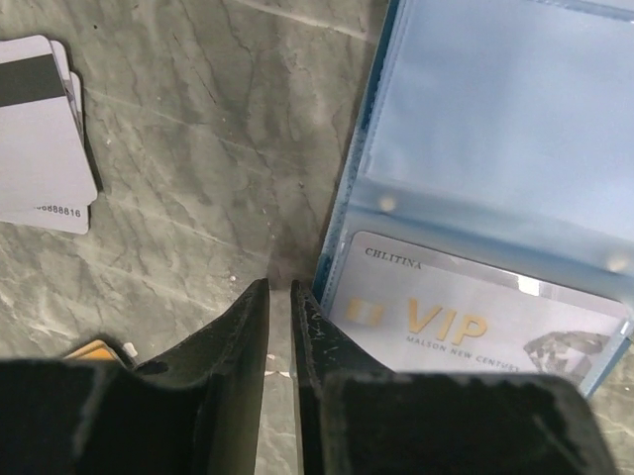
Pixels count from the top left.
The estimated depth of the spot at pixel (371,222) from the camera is 5.3 inches.
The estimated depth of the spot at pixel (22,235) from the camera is 6.3 inches.
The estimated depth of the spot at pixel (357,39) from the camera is 4.8 inches.
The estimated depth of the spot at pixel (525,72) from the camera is 4.5 inches.
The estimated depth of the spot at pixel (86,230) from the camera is 6.1 inches.
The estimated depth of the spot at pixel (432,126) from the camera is 4.9 inches.
